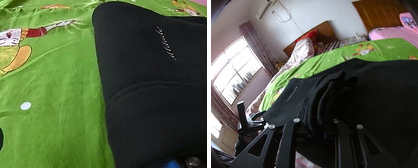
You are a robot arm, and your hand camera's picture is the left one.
Based on this photo, what's the distance between the black pants near x=181, y=75 and the green cartoon bedsheet near x=19, y=70 (meters)? 0.169 m
Estimate the camera's range to the green cartoon bedsheet near x=19, y=70. (Unit: meters) 0.171 m
The black pants near x=181, y=75 — depth (meters)? 0.140 m
Checking: how far is the spot at x=32, y=85 from the spot at x=115, y=51 (meters)? 0.089 m
Work out which of the spot at x=32, y=85 and the spot at x=181, y=14 is closer to the camera. the spot at x=32, y=85
Tell me the distance from the camera to the spot at x=115, y=51. (Unit: meters) 0.151 m
